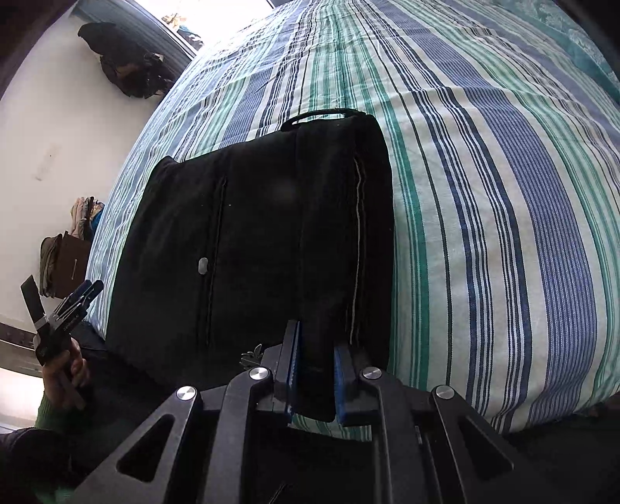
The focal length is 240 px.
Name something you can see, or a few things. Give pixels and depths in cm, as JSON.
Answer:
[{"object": "black pants", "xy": [252, 240], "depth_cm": 14.8}, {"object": "striped bed", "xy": [484, 193], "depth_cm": 13.6}]

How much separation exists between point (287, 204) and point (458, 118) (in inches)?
7.18

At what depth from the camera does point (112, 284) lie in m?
0.34

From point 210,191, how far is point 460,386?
227mm

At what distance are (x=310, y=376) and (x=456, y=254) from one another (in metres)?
0.12

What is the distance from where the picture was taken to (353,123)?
0.418 ft

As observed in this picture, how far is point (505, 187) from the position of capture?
0.418ft

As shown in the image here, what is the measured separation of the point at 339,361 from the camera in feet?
0.28

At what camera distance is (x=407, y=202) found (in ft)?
0.53

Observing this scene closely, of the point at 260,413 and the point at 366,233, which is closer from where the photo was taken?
the point at 260,413

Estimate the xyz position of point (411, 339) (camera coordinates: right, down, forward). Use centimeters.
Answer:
(6.3, 4.7, 13.8)

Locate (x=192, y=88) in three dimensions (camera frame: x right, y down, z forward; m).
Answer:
(-0.404, -0.598, 0.553)

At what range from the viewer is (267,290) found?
141 mm

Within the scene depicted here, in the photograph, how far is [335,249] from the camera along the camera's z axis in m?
0.12

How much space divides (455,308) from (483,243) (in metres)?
0.05

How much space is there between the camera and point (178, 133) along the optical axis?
0.41m

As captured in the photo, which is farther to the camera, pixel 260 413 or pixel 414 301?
pixel 414 301
